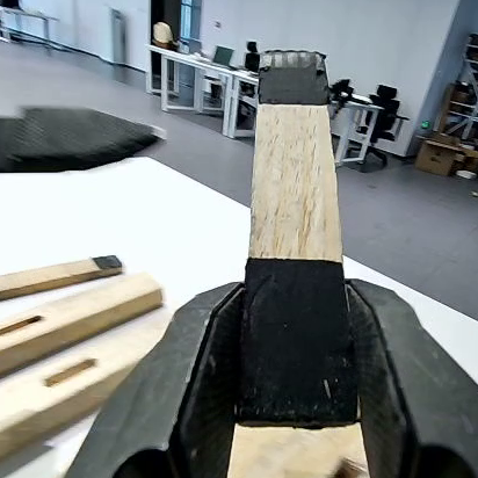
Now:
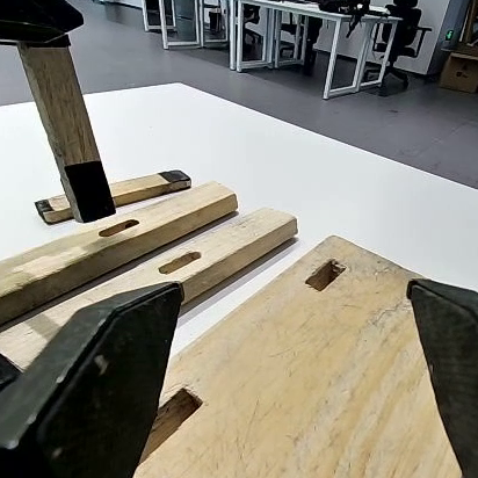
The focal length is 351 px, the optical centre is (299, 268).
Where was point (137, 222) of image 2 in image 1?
[43, 318]
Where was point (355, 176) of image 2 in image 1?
hidden
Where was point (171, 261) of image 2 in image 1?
[62, 371]
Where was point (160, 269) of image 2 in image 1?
[48, 380]
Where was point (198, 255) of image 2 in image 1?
[97, 363]
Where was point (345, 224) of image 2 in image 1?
hidden
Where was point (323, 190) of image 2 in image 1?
hidden
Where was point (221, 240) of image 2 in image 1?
[127, 345]
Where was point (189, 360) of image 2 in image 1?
out of view
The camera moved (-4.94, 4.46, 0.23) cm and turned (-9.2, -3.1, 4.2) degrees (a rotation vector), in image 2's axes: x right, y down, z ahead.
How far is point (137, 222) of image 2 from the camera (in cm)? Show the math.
In image 1: (43, 318)
Lens distortion: small
With the camera's turn undone = (43, 318) rotated by (9.2, 3.1, -4.2) degrees = (76, 278)
Shift in x = 76 - 137 = -61 px
Pixels from centre = 76 - 299 = -223 px
Depth = (focal length * move right - pixels from centre * move ahead) / shift = (351 * (-4.94) - (-223) * 0.23) / (-61) = (-1733.94 - (-51.29)) / (-61) = -1682.65 / (-61) = 27.6 cm
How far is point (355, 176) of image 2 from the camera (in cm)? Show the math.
In image 1: hidden, so can't triangulate
Depth: about 43.9 cm
